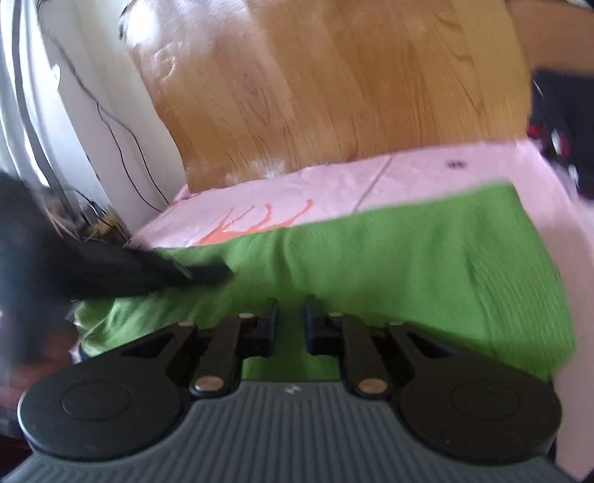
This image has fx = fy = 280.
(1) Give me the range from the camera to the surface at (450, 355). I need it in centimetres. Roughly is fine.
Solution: Around 7cm.
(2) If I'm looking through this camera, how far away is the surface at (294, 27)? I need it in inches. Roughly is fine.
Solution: Around 12in.
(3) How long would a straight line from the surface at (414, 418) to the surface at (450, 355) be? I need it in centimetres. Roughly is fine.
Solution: Around 3cm.
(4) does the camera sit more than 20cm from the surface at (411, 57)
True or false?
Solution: True.
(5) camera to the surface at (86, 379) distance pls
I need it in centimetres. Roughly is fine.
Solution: Around 5cm.
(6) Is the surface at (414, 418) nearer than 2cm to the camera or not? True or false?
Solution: False.
